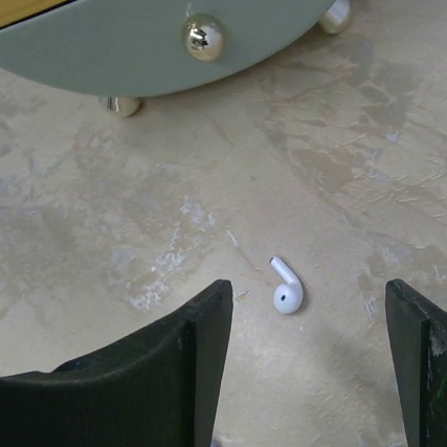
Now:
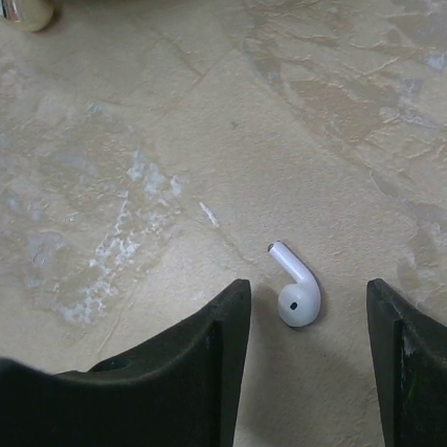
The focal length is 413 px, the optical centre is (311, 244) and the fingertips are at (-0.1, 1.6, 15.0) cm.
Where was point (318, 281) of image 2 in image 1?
[303, 284]
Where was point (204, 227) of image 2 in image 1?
[229, 246]
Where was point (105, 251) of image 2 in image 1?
[162, 261]
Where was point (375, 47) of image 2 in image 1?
[351, 126]
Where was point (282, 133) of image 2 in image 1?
[284, 184]
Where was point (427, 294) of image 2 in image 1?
[377, 295]
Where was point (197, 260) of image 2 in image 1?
[223, 268]
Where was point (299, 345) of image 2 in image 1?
[287, 327]
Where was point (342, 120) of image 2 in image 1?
[326, 176]
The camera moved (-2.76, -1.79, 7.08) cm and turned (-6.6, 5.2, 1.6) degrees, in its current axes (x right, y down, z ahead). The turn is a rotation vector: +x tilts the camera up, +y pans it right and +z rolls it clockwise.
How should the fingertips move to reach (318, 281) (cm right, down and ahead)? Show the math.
Same point in image 1: (303, 284)
Lens distortion: small
Without the rotation = (303, 284) rotated by (6.6, -5.2, -1.6) degrees = (266, 237)
Shift in x = 266 - 318 = -52 px
Pixels from centre = 266 - 311 = -45 px
Depth = (focal length * move right - pixels from centre * move ahead) / shift = (413 * (-2.76) - (-45) * 7.08) / (-52) = (-1139.88 - (-318.6)) / (-52) = -821.28 / (-52) = 15.8 cm
Right of the camera = (x - centre x) * depth / focal length = (318 - 311) * 15.8 / 413 = 0.3 cm
Down from the camera = (y - centre y) * depth / focal length = (281 - 244) * 15.8 / 413 = 1.4 cm
Offset = (right, down, depth) - fingertips = (0.3, 1.4, 15.8) - (-0.1, 1.6, 15.0) = (0.4, -0.2, 0.8) cm
Between the fingers? maybe
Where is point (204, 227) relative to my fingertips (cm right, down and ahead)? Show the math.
Same point in image 1: (229, 246)
Lens distortion: small
Without the rotation = (229, 246) rotated by (6.6, -5.2, -1.6) degrees = (188, 201)
Shift in y = 201 - 227 = -26 px
Pixels from centre = 201 - 244 = -43 px
Depth = (focal length * move down - pixels from centre * move ahead) / shift = (413 * (-1.79) - (-43) * 7.08) / (-26) = (-739.27 - (-304.44)) / (-26) = -434.83 / (-26) = 16.7 cm
Right of the camera = (x - centre x) * depth / focal length = (204 - 311) * 16.7 / 413 = -4.3 cm
Down from the camera = (y - centre y) * depth / focal length = (227 - 244) * 16.7 / 413 = -0.7 cm
Offset = (right, down, depth) - fingertips = (-4.3, -0.7, 16.7) - (-0.1, 1.6, 15.0) = (-4.2, -2.3, 1.7) cm
Between the fingers? no
